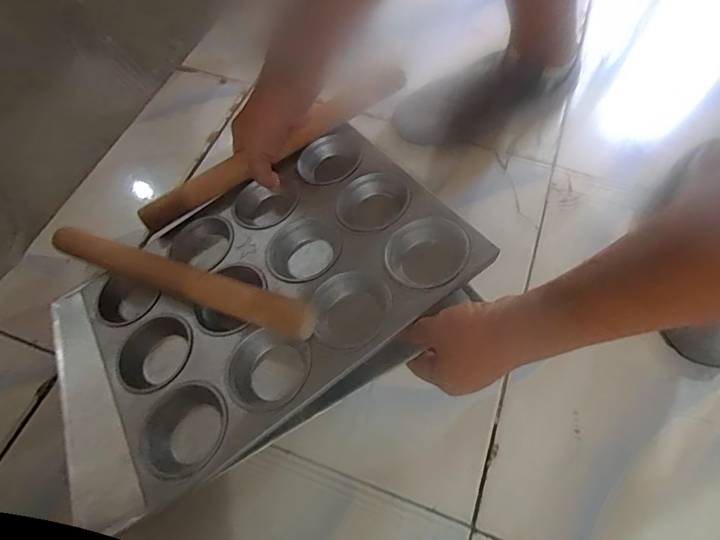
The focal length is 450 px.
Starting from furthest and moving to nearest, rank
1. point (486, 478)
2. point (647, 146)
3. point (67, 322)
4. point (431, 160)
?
1. point (647, 146)
2. point (431, 160)
3. point (67, 322)
4. point (486, 478)

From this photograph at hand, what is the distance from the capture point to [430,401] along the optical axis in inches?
16.31

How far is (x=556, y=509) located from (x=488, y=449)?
70 millimetres

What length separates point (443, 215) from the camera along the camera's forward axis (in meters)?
0.388

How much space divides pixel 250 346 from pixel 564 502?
0.296 metres

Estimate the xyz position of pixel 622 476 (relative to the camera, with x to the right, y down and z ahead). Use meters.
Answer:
(0.226, 0.178, 0.384)

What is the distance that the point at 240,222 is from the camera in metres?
0.442

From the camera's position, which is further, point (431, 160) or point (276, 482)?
point (431, 160)

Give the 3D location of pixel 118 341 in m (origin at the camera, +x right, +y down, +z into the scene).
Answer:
(-0.219, 0.065, 0.404)

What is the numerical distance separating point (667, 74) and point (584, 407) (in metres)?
0.901

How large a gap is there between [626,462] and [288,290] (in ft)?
1.081

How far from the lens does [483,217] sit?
51.4cm

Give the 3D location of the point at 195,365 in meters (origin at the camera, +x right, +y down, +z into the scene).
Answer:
(-0.136, 0.079, 0.370)

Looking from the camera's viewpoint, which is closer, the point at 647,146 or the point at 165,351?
the point at 165,351

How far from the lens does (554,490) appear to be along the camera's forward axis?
0.381m

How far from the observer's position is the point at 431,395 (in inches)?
16.37

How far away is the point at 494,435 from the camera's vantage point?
0.401 meters

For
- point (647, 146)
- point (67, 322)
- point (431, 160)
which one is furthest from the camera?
point (647, 146)

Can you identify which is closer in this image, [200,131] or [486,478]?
[486,478]

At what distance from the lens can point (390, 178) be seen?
43.0 cm

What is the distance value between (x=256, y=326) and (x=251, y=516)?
16.1cm

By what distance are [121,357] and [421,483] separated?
28.3 cm

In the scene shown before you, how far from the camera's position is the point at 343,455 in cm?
39.4
